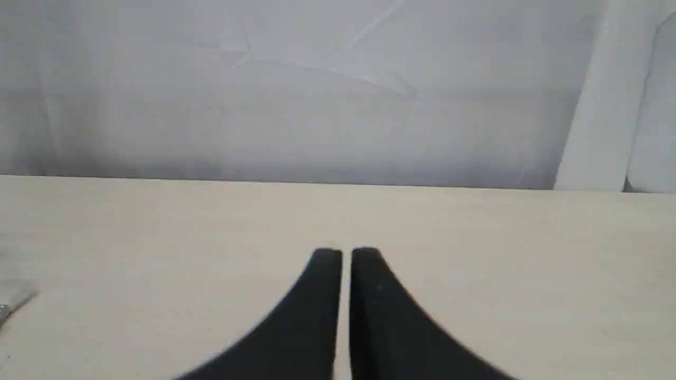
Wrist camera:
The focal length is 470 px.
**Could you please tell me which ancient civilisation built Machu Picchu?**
The Inca

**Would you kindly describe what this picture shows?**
Two dark gripper fingers reach over a pale, mostly bare tabletop, with a greyish-white sheet-like backdrop behind it and a partly visible silvery object at the left edge.

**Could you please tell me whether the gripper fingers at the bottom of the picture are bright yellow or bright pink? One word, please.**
Black

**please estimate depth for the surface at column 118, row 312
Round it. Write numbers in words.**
Forty-three centimetres

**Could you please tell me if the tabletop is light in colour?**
Yes, it's pale beige.

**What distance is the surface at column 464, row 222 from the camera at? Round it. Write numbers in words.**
Sixty centimetres

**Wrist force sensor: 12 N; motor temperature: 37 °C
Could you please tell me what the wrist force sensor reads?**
The wrist force sensor reads 12 N.

